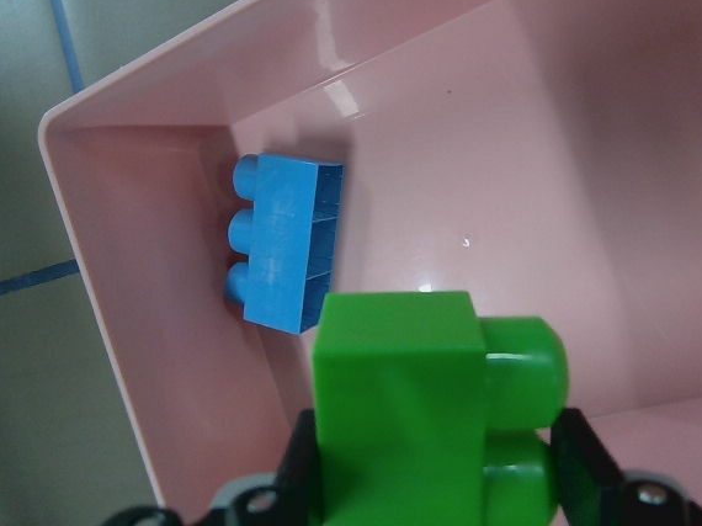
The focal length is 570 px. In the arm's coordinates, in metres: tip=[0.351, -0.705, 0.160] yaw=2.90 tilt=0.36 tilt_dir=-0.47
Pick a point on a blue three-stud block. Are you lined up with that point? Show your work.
Blue three-stud block: pixel (286, 243)
Where the gripper would land: (438, 436)
Error right in the picture: about -0.119 m
Error up in the picture: about 0.048 m
Picture right, in the arm's axes = (cos(yaw), sin(yaw)) = (cos(2.90), sin(2.90)) = (-0.971, 0.239)
Picture up, in the arm's axes = (-sin(yaw), cos(yaw)) = (-0.239, -0.971)
Move = error right * picture right + error up * picture up = -0.119 * (-0.971, 0.239) + 0.048 * (-0.239, -0.971) = (0.104, -0.075) m
Target = tip + move = (0.351, -0.705) + (0.104, -0.075) = (0.455, -0.780) m
Length of the move = sqrt(0.104^2 + (-0.075)^2) = 0.128 m
Lined up (within 0.02 m)? 0.128 >= 0.02, so no
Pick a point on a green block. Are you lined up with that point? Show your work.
Green block: pixel (407, 404)
Where the gripper would land: (438, 436)
Error right in the picture: about 0.002 m
Error up in the picture: about 0.020 m
Picture right, in the arm's axes = (cos(yaw), sin(yaw)) = (cos(2.90), sin(2.90)) = (-0.971, 0.239)
Picture up, in the arm's axes = (-sin(yaw), cos(yaw)) = (-0.239, -0.971)
Move = error right * picture right + error up * picture up = 0.002 * (-0.971, 0.239) + 0.020 * (-0.239, -0.971) = (-0.007, -0.019) m
Target = tip + move = (0.351, -0.705) + (-0.007, -0.019) = (0.344, -0.724) m
Length of the move = sqrt((-0.007)^2 + (-0.019)^2) = 0.02025 m
Lined up (within 0.02 m)? 0.02025 >= 0.02, so no
